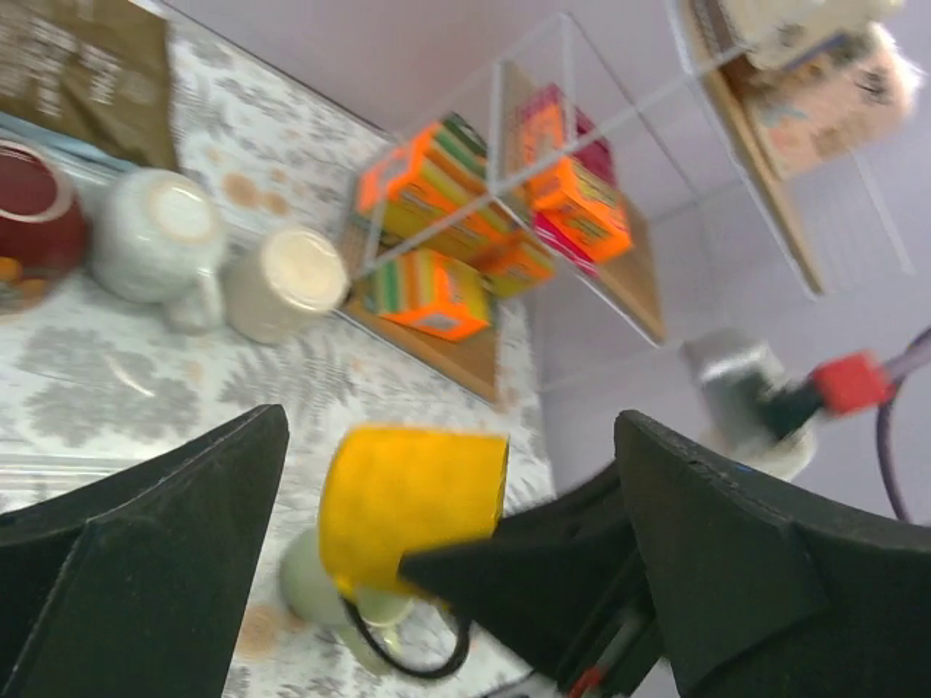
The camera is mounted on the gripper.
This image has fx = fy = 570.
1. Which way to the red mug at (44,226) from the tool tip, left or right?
left
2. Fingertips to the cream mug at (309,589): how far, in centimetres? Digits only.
37.2
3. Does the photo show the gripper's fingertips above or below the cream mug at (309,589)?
above
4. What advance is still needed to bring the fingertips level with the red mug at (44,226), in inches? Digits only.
8.0
